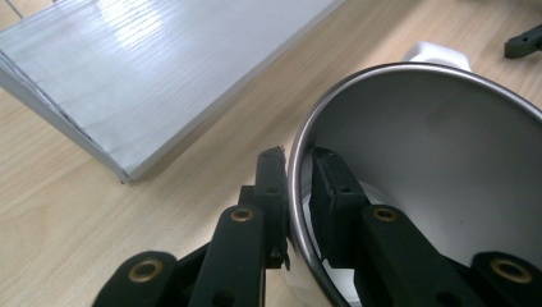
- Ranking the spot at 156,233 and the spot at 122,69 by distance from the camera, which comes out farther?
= spot at 122,69
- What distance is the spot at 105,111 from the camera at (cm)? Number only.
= 17
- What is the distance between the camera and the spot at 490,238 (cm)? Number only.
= 12
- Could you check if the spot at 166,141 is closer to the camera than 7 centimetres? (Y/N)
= N
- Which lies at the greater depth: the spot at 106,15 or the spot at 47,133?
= spot at 106,15
